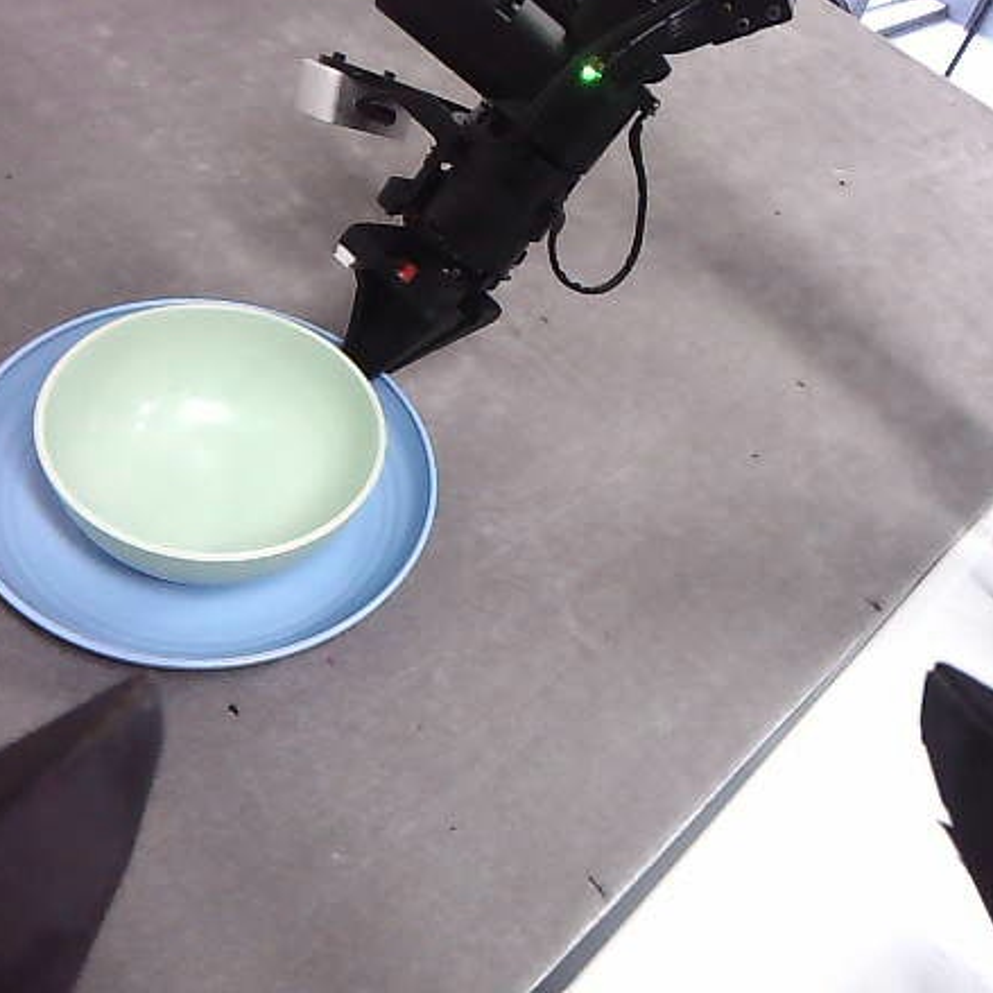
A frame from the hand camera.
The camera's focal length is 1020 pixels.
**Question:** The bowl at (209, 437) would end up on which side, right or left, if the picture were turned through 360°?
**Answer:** Left

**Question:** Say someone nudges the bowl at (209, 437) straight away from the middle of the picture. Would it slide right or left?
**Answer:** Left

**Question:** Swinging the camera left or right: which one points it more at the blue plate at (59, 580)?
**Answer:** Left

